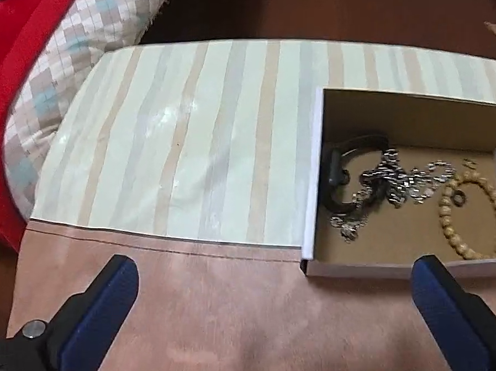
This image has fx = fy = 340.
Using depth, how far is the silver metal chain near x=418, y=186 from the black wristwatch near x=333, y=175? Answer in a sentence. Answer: They're about 8.2 centimeters apart.
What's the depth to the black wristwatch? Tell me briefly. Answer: 24.1 centimeters or so.
